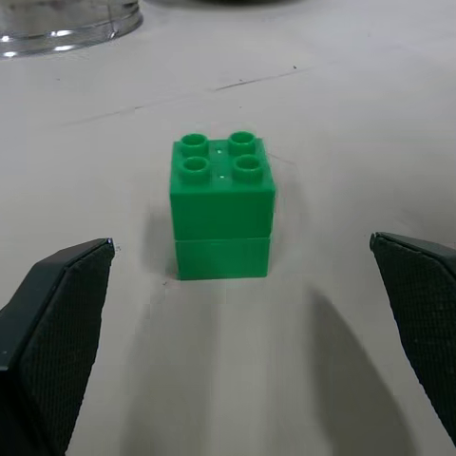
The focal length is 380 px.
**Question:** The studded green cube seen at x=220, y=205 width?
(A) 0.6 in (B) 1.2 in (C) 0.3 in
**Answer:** (B) 1.2 in

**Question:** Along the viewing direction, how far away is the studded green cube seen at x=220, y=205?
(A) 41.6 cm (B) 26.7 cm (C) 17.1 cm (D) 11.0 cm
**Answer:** (D) 11.0 cm

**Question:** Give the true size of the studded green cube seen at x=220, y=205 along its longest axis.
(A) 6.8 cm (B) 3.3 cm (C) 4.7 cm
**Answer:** (C) 4.7 cm

